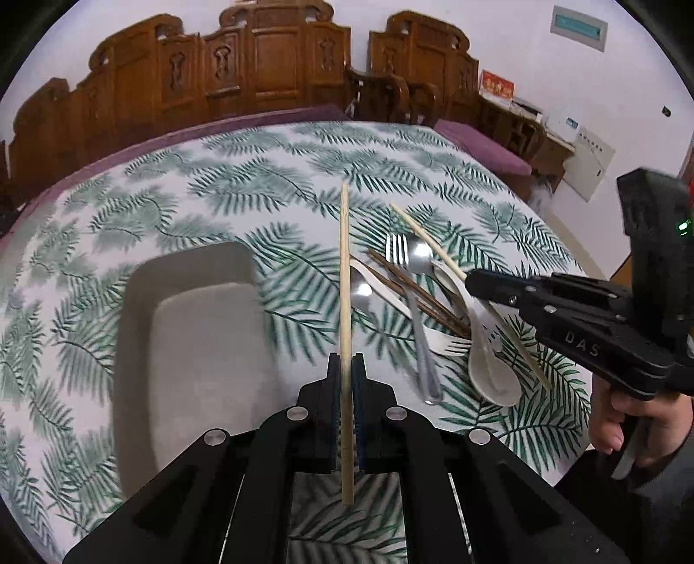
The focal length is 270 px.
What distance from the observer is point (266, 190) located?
35.4 centimetres

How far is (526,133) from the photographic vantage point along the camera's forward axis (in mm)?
933

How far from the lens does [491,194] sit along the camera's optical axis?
0.439 meters

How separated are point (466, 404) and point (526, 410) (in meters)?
0.071

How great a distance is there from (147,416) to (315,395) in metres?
0.174

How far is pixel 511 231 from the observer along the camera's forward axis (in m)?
0.369

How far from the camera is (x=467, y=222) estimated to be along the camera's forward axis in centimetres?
36.2

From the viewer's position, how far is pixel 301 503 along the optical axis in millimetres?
143

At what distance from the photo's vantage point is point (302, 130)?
530mm

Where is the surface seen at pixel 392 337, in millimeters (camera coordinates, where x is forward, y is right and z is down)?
(233, 41, 38)

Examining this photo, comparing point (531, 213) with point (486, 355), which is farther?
point (531, 213)

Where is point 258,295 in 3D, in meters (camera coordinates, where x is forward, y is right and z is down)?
(0.243, -0.083, 0.000)

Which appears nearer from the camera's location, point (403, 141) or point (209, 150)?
point (209, 150)

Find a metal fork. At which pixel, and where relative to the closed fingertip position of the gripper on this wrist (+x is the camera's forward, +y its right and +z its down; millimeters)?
[410,300], offset (120, 61, -30)

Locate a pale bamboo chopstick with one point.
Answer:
(344,278)

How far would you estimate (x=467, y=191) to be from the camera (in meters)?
0.424

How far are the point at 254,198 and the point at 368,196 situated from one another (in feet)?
0.534

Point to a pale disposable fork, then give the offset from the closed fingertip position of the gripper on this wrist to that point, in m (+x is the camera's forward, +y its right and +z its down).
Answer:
[443,345], offset (0.099, 0.088, 0.011)

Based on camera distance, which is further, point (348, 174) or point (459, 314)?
point (348, 174)

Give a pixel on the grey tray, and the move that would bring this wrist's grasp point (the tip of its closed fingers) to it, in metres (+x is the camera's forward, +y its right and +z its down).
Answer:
[194,330], offset (0.081, -0.136, -0.003)

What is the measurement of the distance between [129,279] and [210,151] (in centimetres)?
40.2
